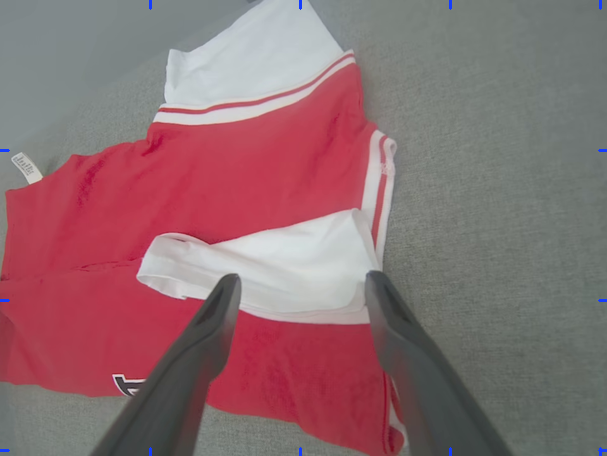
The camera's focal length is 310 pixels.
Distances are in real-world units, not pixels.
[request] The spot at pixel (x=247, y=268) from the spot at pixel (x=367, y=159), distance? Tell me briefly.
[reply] Just about 0.089 metres.
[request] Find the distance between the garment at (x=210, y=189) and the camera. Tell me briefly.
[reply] About 0.218 metres from the camera.
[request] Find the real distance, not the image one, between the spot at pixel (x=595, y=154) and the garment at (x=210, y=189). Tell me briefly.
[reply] Roughly 0.215 metres.
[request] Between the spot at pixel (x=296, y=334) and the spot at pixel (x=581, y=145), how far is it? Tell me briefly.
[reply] Estimated: 0.168 metres.
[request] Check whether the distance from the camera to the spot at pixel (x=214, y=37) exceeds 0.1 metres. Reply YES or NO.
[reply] YES
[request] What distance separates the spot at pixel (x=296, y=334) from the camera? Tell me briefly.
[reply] Maybe 0.171 metres.
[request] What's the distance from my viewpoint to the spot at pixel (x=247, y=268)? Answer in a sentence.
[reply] Its depth is about 0.171 metres.
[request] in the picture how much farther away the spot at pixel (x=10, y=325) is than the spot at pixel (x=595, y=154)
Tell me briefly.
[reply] 0.159 metres, approximately.
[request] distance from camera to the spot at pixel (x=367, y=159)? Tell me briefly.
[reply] 0.172 metres.
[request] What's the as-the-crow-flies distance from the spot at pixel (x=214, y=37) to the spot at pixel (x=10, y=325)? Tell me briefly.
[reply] Close to 0.344 metres.
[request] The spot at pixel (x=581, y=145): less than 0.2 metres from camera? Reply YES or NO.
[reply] YES
